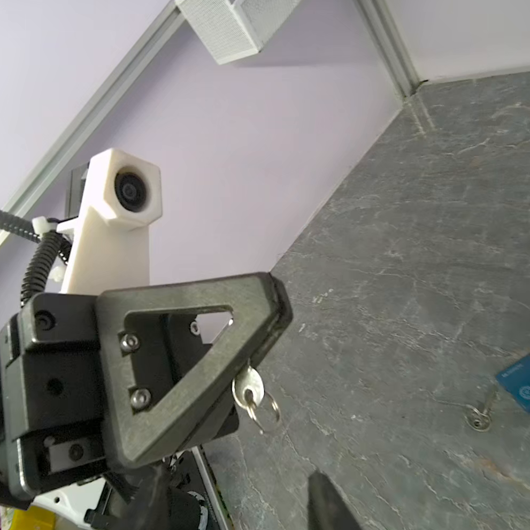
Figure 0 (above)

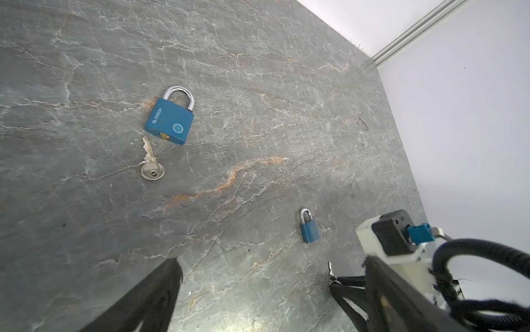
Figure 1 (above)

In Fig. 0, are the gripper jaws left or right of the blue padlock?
Left
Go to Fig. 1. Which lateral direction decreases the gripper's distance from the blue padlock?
Left
